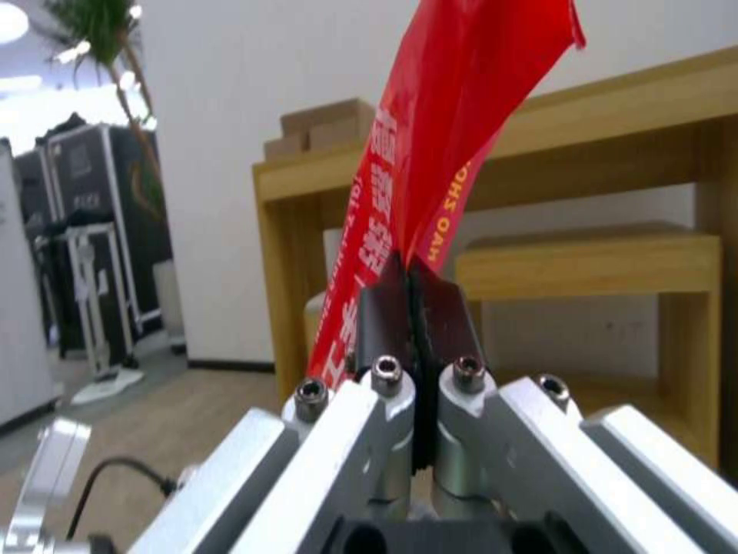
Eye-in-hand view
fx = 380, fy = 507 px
1. Give the 3D distance separating point (560, 196) and point (382, 44). (in cm)
88 cm.
2. Depth reading at point (721, 228), in cm?
95 cm.
3. How far is point (560, 115) from where the picture was taken, in cm?
99 cm.
4. Which one is deeper in the image, point (560, 196) or point (254, 294)?
Point (254, 294).
5. Find the real distance, not the image one, between point (721, 228) and point (254, 294). (in cm)
199 cm.
6. please estimate depth for point (589, 228)
(in cm)
132 cm.
7. Tell me the distance from the viewpoint to point (382, 44). (in cm)
163 cm.
